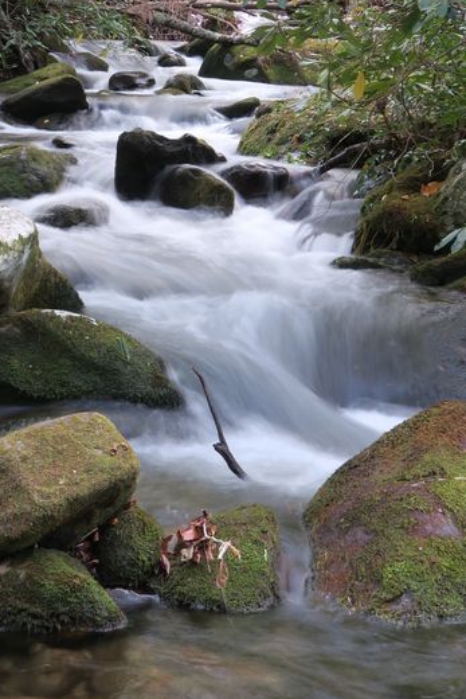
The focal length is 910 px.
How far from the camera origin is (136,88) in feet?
49.1

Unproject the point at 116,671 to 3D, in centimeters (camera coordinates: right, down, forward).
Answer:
(-38, 105, 298)

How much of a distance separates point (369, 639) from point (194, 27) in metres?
16.3

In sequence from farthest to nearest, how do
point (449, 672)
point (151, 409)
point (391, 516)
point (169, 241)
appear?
point (169, 241) > point (151, 409) > point (391, 516) > point (449, 672)

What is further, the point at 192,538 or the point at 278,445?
the point at 278,445

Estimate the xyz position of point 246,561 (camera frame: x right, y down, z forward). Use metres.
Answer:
(0.05, 0.84, 3.63)

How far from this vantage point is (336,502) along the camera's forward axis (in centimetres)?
410

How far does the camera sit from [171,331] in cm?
663

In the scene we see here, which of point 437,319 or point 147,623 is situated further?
point 437,319

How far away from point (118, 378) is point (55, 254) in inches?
94.2

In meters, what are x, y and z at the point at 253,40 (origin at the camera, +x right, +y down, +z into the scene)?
(0.15, -2.34, 6.84)

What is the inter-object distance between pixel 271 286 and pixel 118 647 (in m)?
4.62

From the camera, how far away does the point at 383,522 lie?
12.3ft

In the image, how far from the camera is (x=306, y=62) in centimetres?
1682

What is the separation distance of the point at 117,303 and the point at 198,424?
184 cm

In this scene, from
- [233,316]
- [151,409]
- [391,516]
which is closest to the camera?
[391,516]

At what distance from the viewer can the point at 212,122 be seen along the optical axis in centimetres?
1320

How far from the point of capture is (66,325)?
5.46m

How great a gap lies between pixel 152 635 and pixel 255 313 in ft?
13.1

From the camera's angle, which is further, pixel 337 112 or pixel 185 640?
pixel 337 112

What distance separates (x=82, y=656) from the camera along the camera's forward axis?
306 cm

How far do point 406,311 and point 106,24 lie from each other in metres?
8.76

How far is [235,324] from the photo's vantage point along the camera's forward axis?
22.7ft
